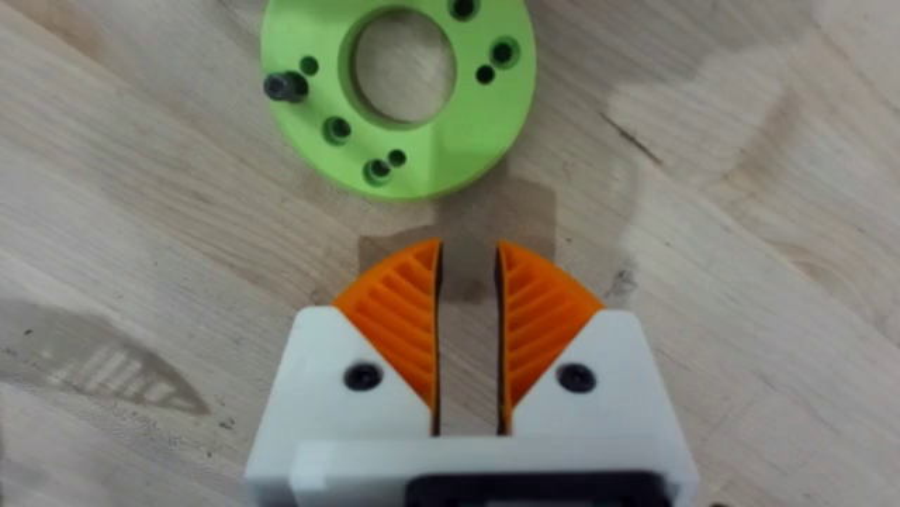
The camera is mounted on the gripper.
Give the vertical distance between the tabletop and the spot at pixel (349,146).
1.9cm
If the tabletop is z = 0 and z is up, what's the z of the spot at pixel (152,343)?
0.0cm
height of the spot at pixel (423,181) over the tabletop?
1.9cm
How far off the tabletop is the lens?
19.2cm
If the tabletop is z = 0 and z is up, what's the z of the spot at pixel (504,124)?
1.9cm
